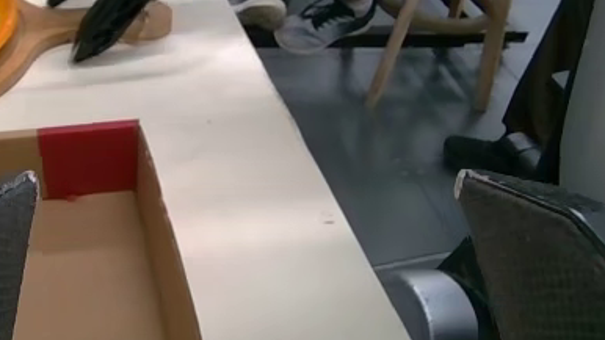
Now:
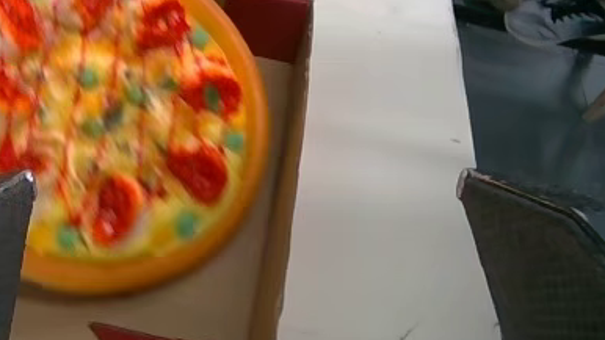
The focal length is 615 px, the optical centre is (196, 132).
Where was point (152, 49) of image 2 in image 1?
out of view
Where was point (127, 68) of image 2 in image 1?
out of view
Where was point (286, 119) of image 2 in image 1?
[155, 263]
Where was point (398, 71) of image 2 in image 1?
[245, 160]
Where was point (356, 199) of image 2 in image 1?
[263, 331]
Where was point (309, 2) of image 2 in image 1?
[135, 122]
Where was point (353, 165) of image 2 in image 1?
[244, 289]
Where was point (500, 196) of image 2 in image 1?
on the gripper
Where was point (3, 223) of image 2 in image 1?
on the gripper
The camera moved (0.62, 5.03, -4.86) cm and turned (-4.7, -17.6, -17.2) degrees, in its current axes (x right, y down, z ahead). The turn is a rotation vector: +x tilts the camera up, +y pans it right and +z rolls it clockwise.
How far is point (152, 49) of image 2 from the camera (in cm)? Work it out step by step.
Same point in image 1: out of view, so can't triangulate
Estimated depth: about 28.7 cm
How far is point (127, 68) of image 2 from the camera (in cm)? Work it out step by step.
Same point in image 1: out of view, so can't triangulate
Estimated depth: about 28.2 cm
